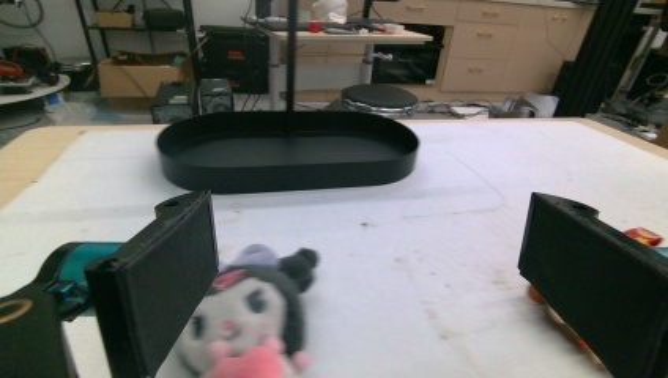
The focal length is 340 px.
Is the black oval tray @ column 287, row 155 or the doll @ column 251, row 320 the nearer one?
The doll.

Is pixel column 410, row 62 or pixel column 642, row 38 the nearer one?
Pixel column 410, row 62.

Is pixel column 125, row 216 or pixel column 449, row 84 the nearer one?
Pixel column 125, row 216.

